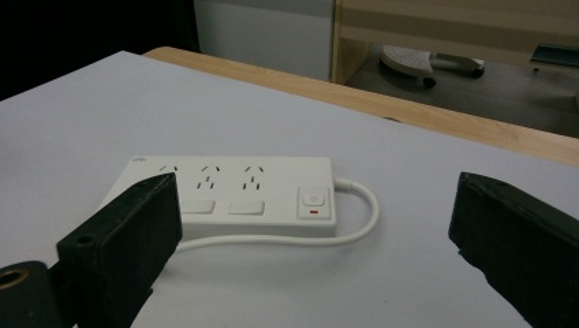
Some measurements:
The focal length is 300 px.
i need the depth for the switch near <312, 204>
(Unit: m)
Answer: 0.255 metres.
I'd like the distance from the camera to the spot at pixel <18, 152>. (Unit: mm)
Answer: 368 millimetres.
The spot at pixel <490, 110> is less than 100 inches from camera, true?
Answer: Yes.
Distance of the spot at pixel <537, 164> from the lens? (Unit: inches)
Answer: 12.6 inches.
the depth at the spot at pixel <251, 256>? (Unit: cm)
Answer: 25.0 centimetres.
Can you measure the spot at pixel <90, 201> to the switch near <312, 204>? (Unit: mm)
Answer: 229 millimetres.
